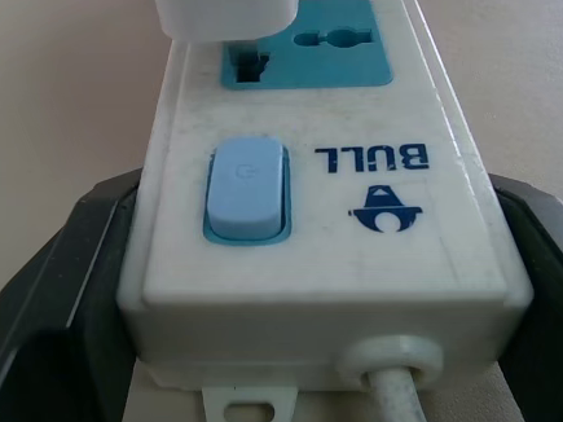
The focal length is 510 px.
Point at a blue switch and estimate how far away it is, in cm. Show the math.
Position in the image: (246, 189)
Endpoints: (207, 189), (285, 189)
Size in pixels = 285 - 207 = 78 px
Physical size: about 1.1 cm
Depth = focal length * physical size / size in pixels = 510 * 1.1 / 78 = 7.2 cm
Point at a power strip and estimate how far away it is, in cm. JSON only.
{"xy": [306, 157], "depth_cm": 8.3}
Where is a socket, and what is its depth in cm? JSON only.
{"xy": [303, 43], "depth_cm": 10.9}
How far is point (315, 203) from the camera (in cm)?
7.7
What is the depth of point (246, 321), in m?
0.069
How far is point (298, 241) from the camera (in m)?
0.072
